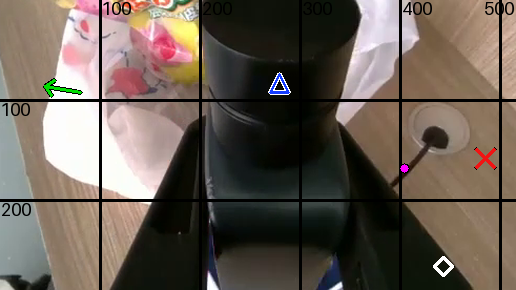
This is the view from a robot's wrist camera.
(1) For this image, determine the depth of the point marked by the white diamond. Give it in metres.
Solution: 0.074 m.
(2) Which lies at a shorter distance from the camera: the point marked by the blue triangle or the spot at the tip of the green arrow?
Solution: The point marked by the blue triangle.
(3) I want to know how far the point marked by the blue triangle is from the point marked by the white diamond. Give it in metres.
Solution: 0.052 m.
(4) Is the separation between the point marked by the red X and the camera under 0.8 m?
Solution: Yes.
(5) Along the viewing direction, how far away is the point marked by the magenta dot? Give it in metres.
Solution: 0.346 m.
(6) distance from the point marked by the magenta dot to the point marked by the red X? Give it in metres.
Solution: 0.078 m.
